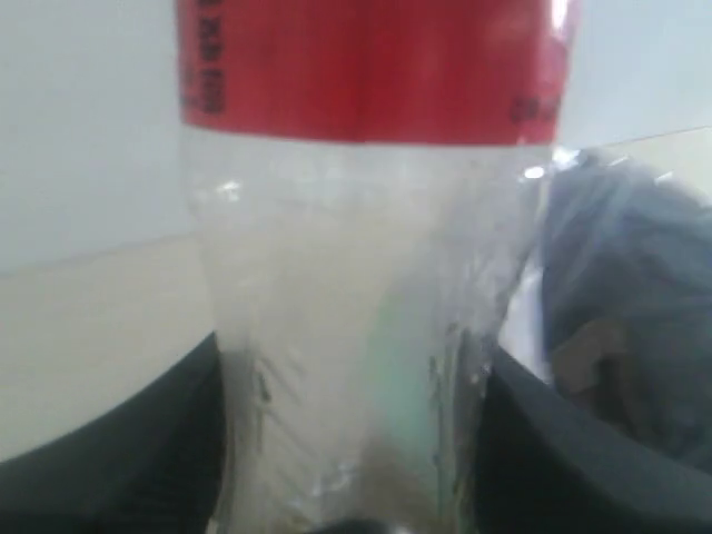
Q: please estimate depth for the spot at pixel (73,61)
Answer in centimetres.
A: The spot at pixel (73,61) sits about 38.0 centimetres away.
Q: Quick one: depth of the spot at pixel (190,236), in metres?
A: Close to 0.566 metres.
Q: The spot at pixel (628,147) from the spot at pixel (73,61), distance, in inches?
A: Somewhere around 39.4 inches.
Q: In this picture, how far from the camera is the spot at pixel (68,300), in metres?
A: I'd estimate 0.493 metres.
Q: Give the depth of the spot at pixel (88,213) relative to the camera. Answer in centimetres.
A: It's 47.0 centimetres away.
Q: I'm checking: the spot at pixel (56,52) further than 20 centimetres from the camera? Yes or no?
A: Yes
